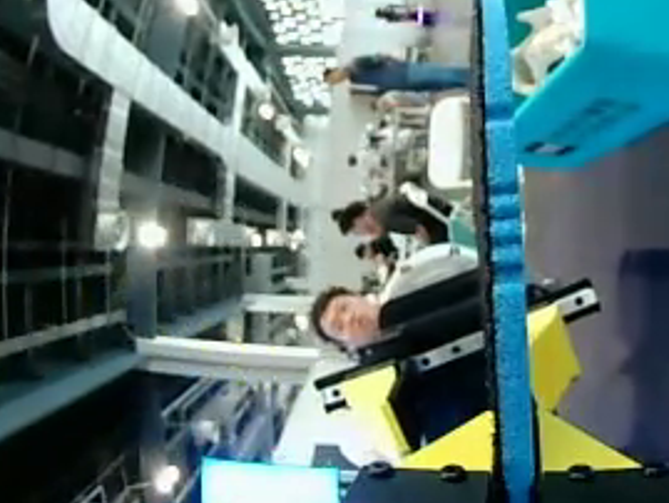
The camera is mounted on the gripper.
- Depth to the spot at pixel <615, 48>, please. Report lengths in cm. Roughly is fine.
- 28 cm
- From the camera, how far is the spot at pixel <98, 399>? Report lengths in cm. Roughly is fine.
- 593 cm
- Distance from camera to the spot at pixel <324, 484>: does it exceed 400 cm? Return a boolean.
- false
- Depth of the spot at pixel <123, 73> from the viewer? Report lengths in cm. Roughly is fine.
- 542 cm
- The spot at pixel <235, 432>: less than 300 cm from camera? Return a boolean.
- false
